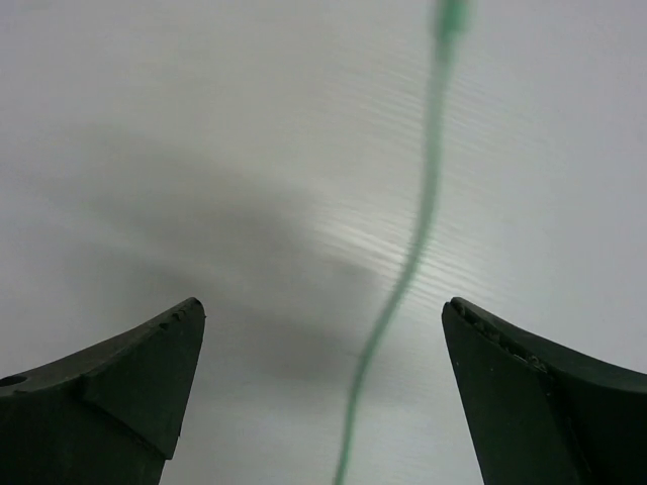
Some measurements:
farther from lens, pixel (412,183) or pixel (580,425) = pixel (412,183)
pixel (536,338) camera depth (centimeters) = 10.0
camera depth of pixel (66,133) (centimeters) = 20.2
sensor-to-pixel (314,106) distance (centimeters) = 21.4
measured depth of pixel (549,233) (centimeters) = 23.0
